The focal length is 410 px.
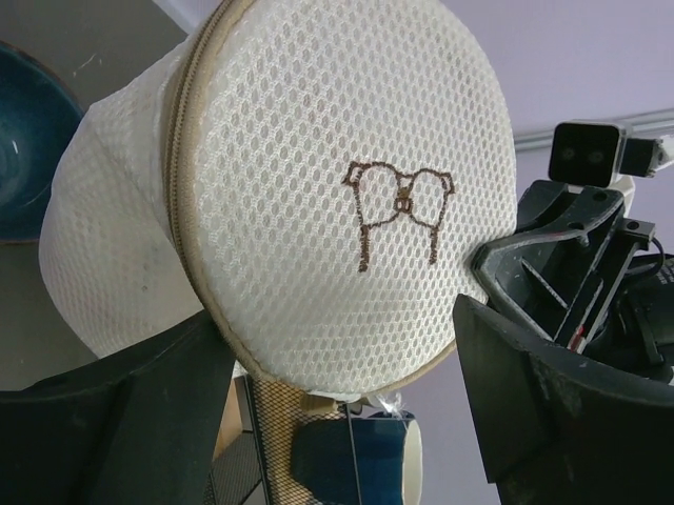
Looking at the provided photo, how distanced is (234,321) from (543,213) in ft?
0.64

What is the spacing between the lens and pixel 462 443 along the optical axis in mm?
819

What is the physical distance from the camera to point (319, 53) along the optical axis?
12.4cm

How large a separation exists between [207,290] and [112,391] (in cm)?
4.7

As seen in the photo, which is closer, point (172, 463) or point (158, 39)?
point (172, 463)

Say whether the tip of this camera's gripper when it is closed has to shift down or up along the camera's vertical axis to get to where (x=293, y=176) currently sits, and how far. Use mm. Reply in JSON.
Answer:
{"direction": "up", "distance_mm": 43}

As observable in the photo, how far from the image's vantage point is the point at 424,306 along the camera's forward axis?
171 millimetres

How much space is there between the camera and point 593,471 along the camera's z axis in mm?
66

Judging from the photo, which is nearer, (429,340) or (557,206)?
(429,340)

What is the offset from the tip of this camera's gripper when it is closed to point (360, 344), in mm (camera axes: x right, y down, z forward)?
(6, 15, 6)

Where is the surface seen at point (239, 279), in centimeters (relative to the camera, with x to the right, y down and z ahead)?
(-3.0, 0.8, 12.0)

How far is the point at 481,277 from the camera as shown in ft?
0.61

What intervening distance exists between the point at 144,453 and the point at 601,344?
1.015 feet

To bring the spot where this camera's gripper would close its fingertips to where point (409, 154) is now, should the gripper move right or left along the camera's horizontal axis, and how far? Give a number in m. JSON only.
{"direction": "right", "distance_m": 0.024}

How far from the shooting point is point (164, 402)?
90mm

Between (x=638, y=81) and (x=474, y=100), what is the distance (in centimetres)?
79.4

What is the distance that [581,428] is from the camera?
0.221ft

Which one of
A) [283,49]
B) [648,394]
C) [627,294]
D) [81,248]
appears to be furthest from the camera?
[627,294]

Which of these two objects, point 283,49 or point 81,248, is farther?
point 81,248

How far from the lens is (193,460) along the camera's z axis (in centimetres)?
10.6

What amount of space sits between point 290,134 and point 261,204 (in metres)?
0.02

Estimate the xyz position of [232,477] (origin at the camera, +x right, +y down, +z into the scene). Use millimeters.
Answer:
(-124, 252, 459)

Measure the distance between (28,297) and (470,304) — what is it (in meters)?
0.37

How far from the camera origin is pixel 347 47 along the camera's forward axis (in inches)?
5.13

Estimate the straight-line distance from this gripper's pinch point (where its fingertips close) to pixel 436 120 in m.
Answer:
0.08

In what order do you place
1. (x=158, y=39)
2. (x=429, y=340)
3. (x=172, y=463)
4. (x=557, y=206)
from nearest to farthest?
(x=172, y=463) → (x=429, y=340) → (x=557, y=206) → (x=158, y=39)

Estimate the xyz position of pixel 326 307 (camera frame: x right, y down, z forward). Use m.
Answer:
(-0.005, 0.019, 0.143)
